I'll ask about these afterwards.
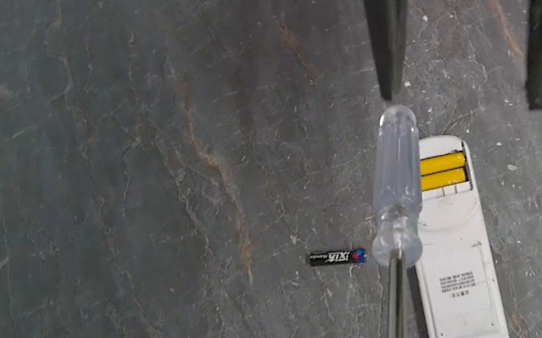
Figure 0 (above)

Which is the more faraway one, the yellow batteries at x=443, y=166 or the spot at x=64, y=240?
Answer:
spot at x=64, y=240
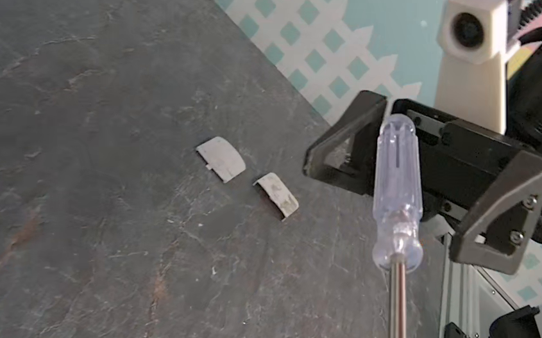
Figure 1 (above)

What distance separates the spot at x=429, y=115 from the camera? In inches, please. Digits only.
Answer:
10.7
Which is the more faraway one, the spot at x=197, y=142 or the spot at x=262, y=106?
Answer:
spot at x=262, y=106
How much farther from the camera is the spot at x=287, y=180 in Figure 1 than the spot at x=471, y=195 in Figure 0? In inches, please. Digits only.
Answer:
12.1
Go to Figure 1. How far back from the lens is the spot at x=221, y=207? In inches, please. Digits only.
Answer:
19.6
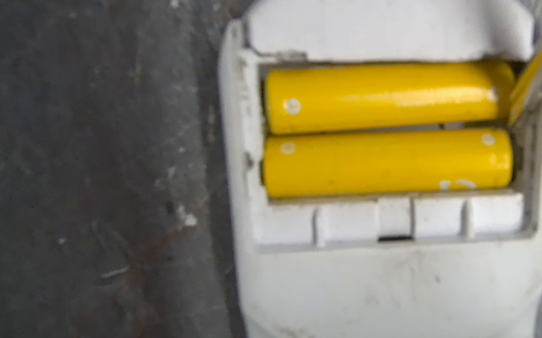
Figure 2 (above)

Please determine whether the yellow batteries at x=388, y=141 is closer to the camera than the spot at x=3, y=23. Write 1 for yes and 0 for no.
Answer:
1
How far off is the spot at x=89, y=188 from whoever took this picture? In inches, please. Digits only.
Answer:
4.0
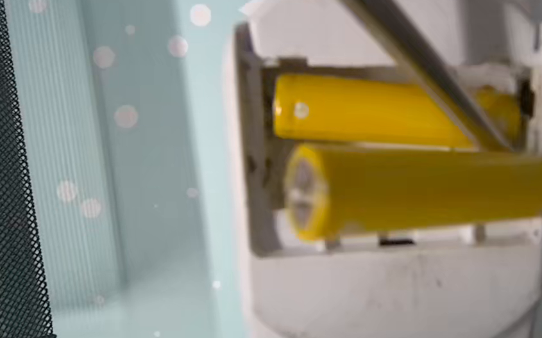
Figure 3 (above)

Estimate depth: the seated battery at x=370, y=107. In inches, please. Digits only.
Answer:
2.7
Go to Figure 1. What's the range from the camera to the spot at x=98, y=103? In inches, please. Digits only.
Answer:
19.1
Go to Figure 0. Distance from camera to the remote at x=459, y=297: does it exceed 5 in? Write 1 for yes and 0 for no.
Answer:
1
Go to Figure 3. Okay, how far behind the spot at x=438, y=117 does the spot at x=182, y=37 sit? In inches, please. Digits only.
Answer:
16.1
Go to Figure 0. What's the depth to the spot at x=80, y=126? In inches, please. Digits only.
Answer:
16.8
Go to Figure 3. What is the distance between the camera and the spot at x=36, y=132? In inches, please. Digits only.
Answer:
20.1
